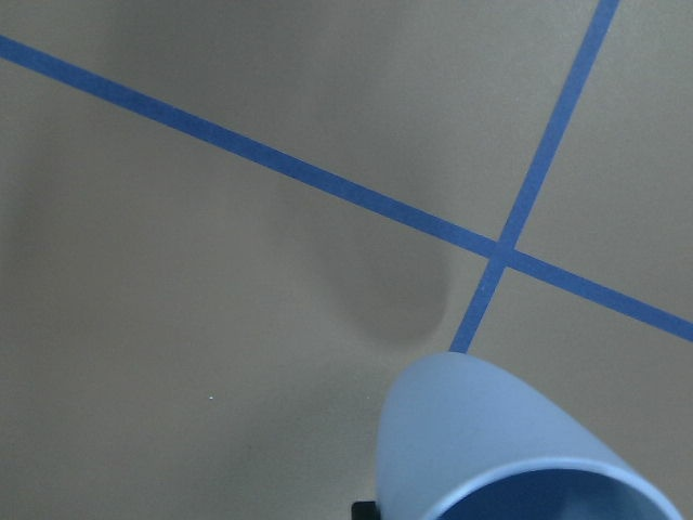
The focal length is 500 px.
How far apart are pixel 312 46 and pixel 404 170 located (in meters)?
0.077

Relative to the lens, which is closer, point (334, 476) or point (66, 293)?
point (66, 293)

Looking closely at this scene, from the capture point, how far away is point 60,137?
9.84 inches

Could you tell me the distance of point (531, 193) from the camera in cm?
26.7

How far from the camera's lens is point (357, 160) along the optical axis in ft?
0.852

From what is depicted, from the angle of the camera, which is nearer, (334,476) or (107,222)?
(107,222)

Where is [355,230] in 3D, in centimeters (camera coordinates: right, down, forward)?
(0.5, -1.7, 26.5)

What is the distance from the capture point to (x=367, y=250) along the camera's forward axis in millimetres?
267

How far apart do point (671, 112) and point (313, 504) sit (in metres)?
0.290

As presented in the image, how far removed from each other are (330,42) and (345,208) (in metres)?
0.082

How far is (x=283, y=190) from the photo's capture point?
0.260 metres

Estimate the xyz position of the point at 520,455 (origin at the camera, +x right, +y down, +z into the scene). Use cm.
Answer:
(4.9, 5.5, 14.4)

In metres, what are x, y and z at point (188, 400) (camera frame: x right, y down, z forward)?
(-0.086, 0.075, 0.274)

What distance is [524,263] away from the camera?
0.273 metres

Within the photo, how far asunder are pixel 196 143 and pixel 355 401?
0.528ft

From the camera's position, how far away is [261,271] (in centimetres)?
26.6

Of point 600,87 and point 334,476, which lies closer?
point 600,87

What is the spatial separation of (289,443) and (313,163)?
15.4 cm

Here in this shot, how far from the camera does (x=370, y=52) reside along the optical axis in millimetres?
252

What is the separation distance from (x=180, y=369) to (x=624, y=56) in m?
0.285

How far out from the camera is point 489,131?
0.857 ft
